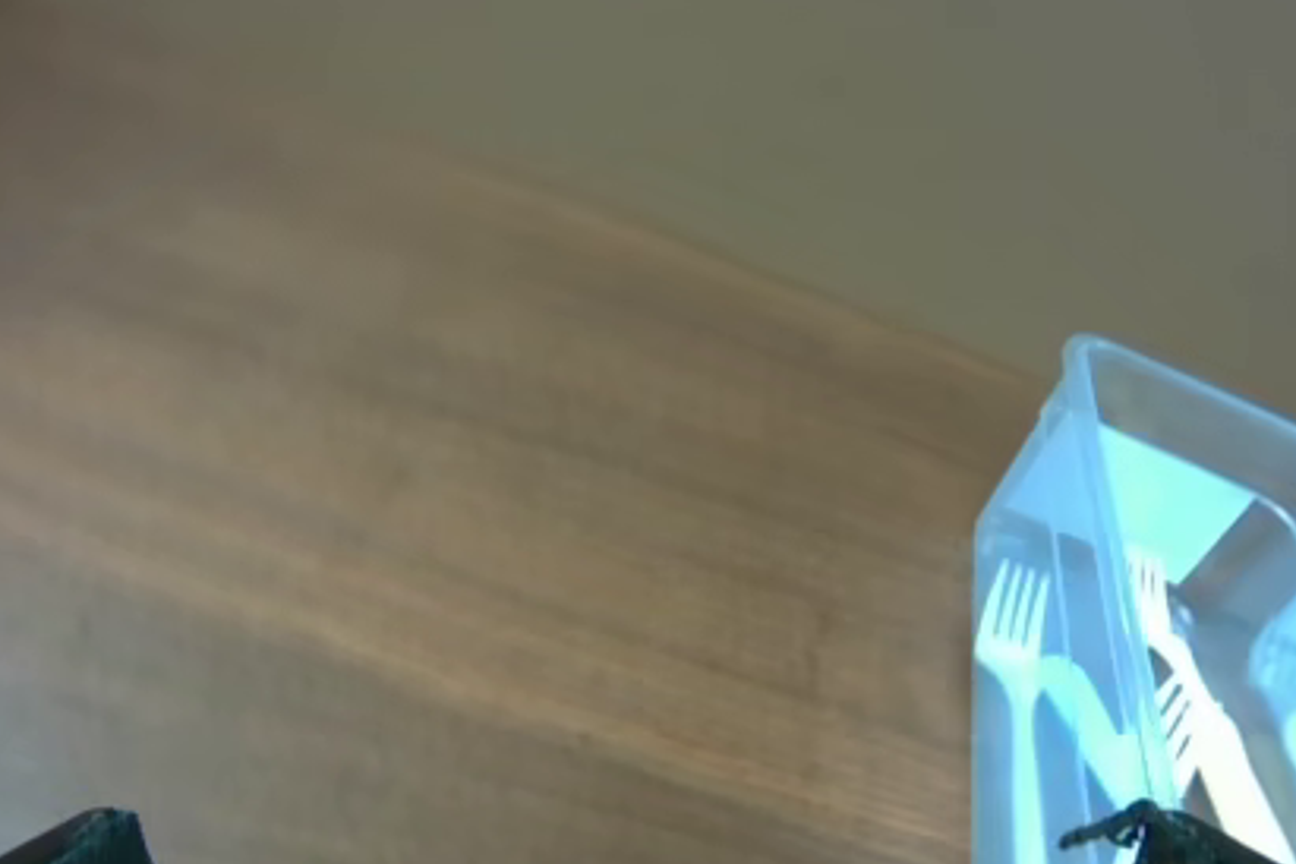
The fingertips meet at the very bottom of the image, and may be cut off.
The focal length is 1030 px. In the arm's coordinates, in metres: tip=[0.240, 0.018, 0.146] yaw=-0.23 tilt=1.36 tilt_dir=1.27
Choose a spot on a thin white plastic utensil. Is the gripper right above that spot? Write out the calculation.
Thin white plastic utensil: pixel (1016, 600)
Going straight down, the gripper lands: below the image
Gap right in the image ≈ 0.183 m
Gap up in the image ≈ 0.211 m
Image right, in the arm's axes = (cos(yaw), sin(yaw)) = (cos(-0.23), sin(-0.23)) = (0.974, -0.228)
Image up, in the arm's axes = (-sin(yaw), cos(yaw)) = (0.228, 0.974)
Move = gap right × image right + gap up × image up = 0.183 × (0.974, -0.228) + 0.211 × (0.228, 0.974) = (0.226, 0.164) m
Goal = tip + move = (0.240, 0.018) + (0.226, 0.164) = (0.466, 0.182) m
Distance to move = √(0.226² + 0.164²) = 0.279 m
Lined up (within 0.02 m)? 0.279 ≥ 0.02, so no
